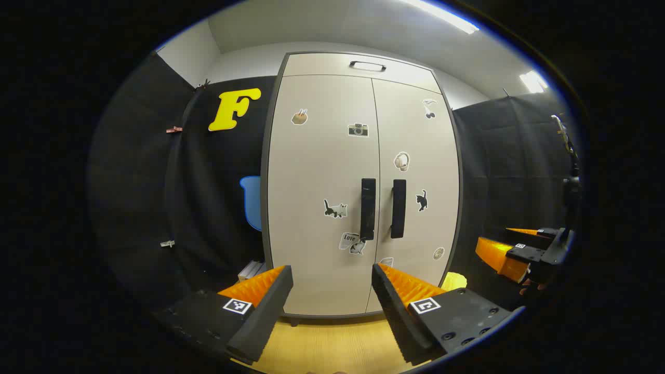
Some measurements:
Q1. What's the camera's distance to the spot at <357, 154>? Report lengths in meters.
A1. ~0.36 meters.

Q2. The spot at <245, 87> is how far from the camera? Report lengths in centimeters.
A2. ~73 centimeters.

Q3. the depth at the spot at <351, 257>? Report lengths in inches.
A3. ~14 inches.

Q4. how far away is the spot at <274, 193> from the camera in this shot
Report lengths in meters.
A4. ~0.35 meters.

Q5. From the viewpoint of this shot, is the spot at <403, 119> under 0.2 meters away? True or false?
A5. False.

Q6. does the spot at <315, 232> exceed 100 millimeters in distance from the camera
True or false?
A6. True.

